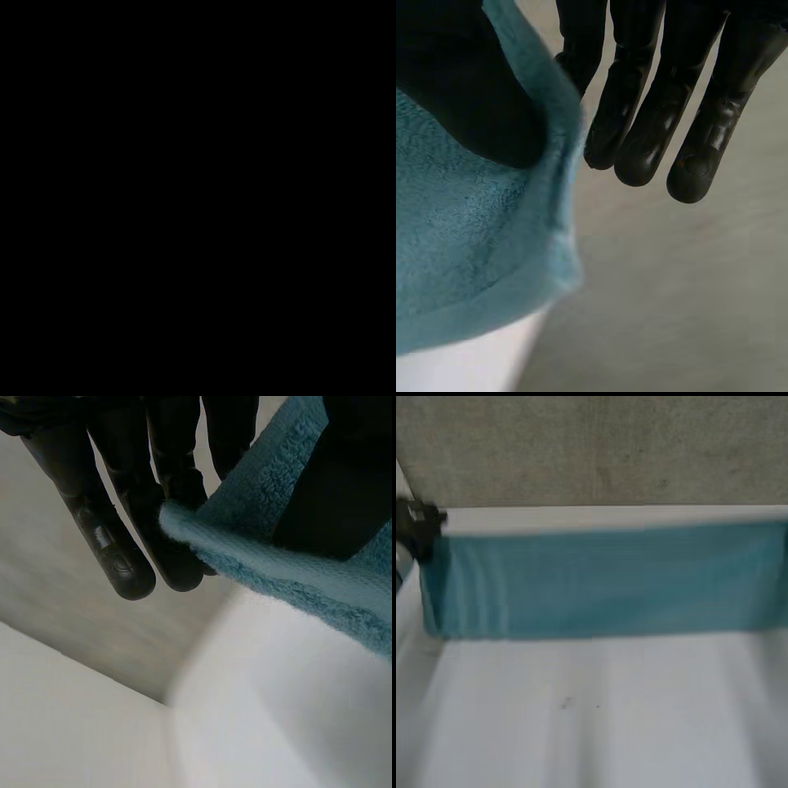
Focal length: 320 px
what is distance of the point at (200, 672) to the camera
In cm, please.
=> 55.2 cm.
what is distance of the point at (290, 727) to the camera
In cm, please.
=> 30.1 cm.
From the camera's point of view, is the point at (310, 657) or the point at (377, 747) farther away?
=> The point at (310, 657).
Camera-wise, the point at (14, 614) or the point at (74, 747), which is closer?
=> The point at (74, 747).
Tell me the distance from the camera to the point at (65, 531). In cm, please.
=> 53.6 cm.
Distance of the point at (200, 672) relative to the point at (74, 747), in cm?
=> 23.1 cm.
